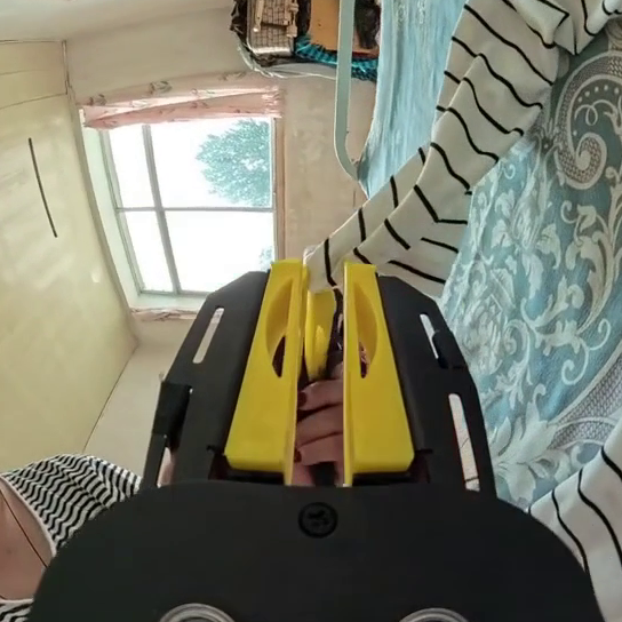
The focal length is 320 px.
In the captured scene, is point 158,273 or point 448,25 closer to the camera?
point 448,25

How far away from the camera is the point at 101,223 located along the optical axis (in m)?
3.682

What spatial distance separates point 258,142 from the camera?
3166 mm

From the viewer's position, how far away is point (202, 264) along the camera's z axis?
14.293ft

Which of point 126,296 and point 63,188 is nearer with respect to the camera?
point 63,188

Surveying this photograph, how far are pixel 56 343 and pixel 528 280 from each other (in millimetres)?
4223

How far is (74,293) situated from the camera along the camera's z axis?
341.4cm

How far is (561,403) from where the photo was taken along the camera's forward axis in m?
0.157

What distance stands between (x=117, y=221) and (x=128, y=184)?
0.616 metres

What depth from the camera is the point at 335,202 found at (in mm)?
3421

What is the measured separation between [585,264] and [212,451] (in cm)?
20.6

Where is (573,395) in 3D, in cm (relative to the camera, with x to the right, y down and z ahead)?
(15.3, 5.4, 14.9)

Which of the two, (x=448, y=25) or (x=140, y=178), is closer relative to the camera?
(x=448, y=25)

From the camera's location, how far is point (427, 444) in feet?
0.213

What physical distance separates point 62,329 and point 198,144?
2.722m

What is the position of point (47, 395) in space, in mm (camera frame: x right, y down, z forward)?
(-2896, 1011, 2801)

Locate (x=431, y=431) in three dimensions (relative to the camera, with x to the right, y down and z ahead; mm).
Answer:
(27, 27, 67)

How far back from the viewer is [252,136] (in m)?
3.125

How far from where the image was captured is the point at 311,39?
6.052 feet

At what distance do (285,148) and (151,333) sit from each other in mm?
3460

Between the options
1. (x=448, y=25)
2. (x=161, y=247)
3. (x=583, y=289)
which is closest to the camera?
(x=583, y=289)

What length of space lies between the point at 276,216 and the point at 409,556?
375.1 centimetres

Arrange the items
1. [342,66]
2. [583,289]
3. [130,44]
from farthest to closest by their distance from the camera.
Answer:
[130,44] > [342,66] > [583,289]
